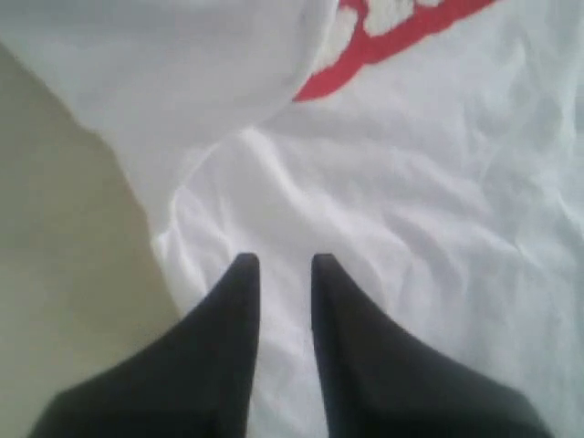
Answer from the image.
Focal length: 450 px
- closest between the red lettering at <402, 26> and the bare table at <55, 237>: bare table
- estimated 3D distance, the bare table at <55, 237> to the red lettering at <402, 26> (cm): 18
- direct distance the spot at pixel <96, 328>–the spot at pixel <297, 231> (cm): 9
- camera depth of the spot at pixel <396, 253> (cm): 23
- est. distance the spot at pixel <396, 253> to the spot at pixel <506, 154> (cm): 8
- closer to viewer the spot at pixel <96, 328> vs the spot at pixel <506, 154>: spot at pixel <96, 328>
